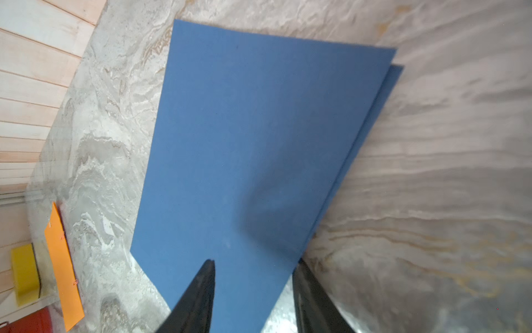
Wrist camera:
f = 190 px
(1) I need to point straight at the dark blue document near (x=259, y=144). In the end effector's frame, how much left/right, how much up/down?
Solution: It's 1mm right and 50mm up.
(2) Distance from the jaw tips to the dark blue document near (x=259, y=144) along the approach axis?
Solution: About 36mm, forward only.
